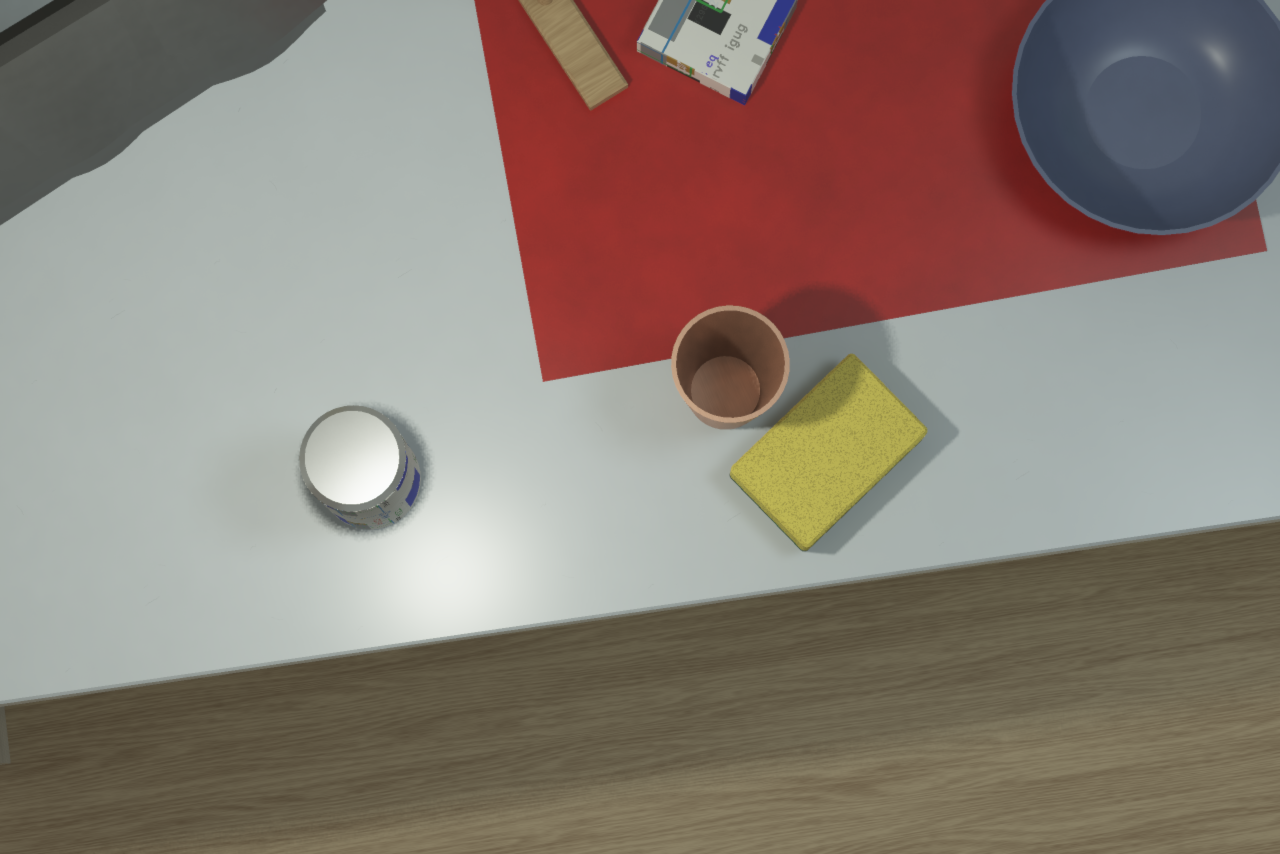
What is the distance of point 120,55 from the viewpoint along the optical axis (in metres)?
1.479

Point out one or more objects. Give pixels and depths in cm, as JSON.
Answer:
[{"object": "cup", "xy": [730, 366], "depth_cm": 184.8}, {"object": "bowl", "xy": [1152, 108], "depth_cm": 187.0}]

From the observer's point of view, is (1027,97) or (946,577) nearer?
(1027,97)

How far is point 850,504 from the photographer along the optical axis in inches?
71.08

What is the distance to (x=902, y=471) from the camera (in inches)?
72.52

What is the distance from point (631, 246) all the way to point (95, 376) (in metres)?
0.366

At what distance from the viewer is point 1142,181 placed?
6.108 ft

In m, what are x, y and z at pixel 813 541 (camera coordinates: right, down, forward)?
(0.112, 0.074, 1.803)

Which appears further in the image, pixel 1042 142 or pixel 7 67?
pixel 1042 142

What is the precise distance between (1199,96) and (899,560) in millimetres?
372

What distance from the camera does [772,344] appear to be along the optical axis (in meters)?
1.760

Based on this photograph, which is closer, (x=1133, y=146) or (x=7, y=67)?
(x=7, y=67)

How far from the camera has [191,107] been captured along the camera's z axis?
187.7cm

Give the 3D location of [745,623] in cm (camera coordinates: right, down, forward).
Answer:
(9.2, 17.2, 244.1)

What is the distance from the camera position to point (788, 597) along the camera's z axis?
2.444 metres

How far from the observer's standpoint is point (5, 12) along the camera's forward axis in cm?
188.6

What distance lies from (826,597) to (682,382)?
0.706m

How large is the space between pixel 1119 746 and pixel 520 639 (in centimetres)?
52.8
